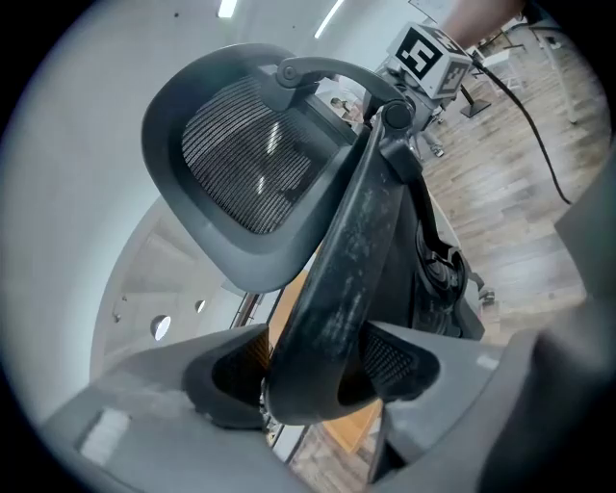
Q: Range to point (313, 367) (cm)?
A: 8.5 cm.
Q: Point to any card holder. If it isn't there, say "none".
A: none
